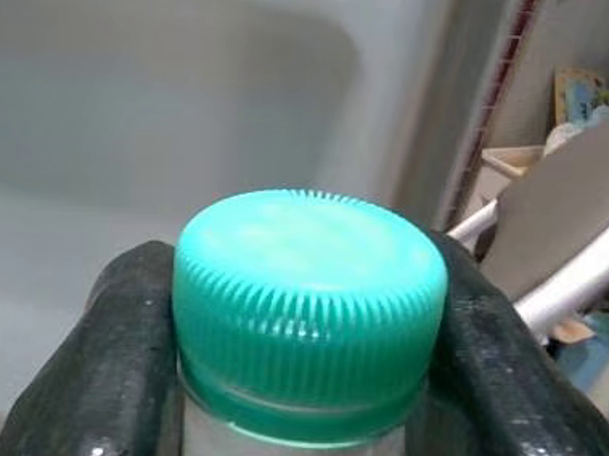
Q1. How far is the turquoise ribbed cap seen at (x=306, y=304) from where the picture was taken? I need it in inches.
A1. I'd say 2.5 in.

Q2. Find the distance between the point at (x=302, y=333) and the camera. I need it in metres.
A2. Somewhere near 0.064 m.

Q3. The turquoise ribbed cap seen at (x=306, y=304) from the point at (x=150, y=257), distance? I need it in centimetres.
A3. Around 2.4 cm.

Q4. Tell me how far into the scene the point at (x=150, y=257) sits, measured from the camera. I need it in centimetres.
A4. 7.8 cm or so.

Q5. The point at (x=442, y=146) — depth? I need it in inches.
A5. Around 9.5 in.

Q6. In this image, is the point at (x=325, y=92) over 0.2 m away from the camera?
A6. yes

